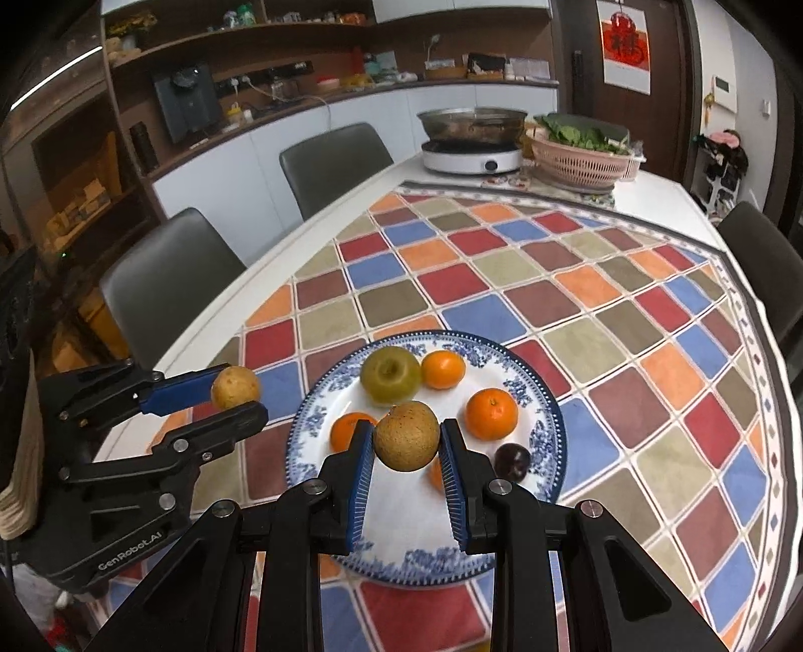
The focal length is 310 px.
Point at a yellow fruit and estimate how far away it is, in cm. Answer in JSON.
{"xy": [408, 435], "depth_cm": 10.8}
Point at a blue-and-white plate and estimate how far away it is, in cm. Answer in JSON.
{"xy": [408, 546], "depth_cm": 17.3}
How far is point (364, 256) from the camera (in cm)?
42.9
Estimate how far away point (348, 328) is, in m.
0.33
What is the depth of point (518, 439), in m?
0.21
